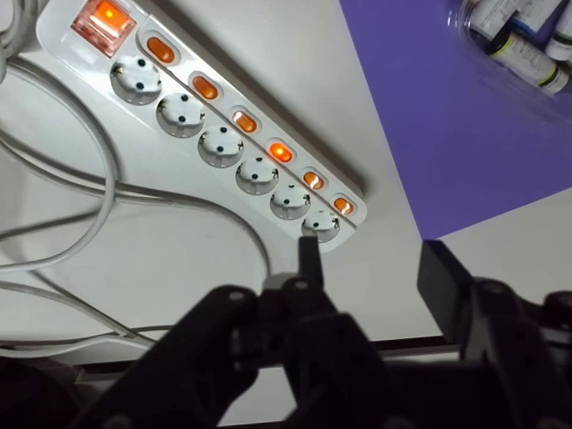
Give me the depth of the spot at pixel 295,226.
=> 43.5 cm
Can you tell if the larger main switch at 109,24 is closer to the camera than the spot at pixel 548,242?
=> yes
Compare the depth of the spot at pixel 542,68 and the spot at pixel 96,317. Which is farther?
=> the spot at pixel 96,317
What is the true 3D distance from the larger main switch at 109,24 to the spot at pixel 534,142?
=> 40.1 cm
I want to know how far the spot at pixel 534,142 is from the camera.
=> 43.6 cm
